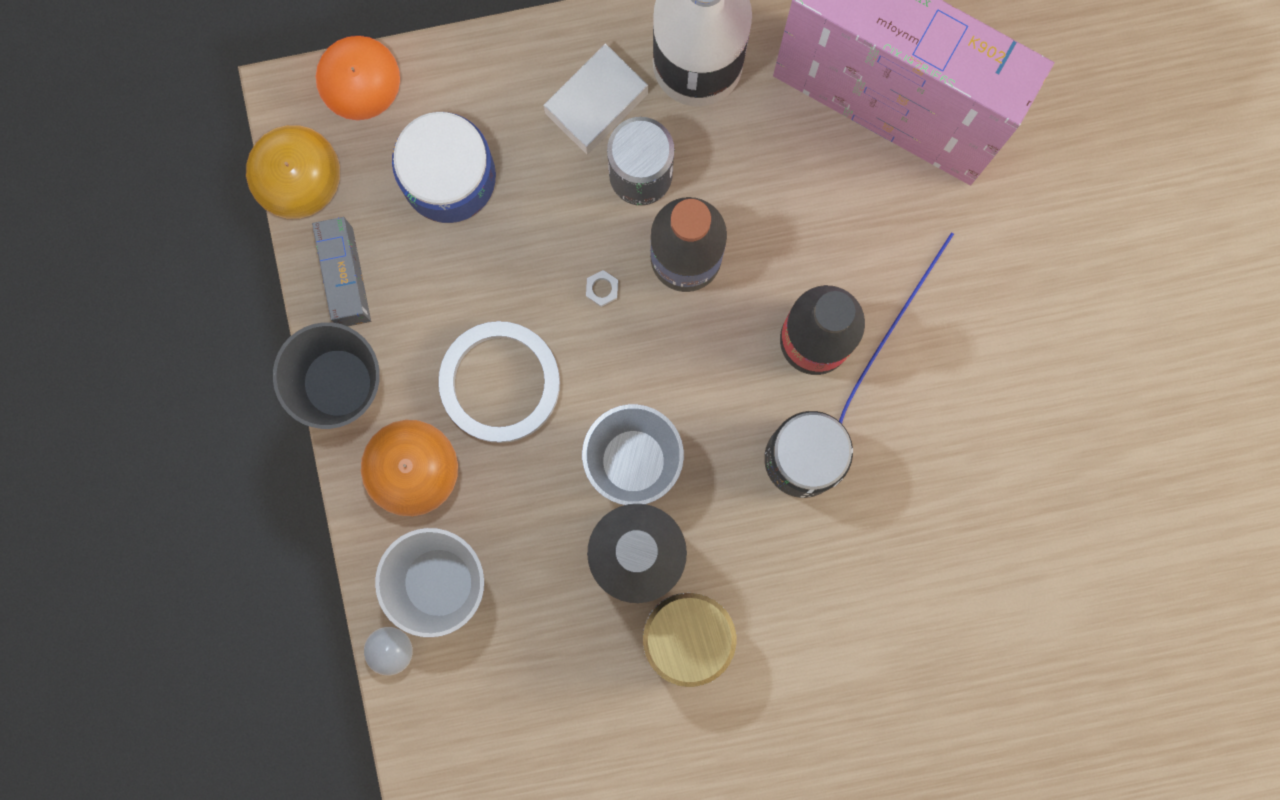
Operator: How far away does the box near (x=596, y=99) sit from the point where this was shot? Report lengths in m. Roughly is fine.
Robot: 2.2
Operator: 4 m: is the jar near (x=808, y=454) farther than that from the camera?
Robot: no
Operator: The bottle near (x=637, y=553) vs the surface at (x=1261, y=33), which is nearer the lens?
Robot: bottle near (x=637, y=553)
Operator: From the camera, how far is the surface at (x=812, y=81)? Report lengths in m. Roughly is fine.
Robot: 2.2
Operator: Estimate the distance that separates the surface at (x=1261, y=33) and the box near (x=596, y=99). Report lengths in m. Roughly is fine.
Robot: 0.6
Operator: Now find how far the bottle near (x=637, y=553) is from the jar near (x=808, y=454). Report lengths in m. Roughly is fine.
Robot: 0.2
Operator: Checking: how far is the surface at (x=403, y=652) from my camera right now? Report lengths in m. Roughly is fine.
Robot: 2.2
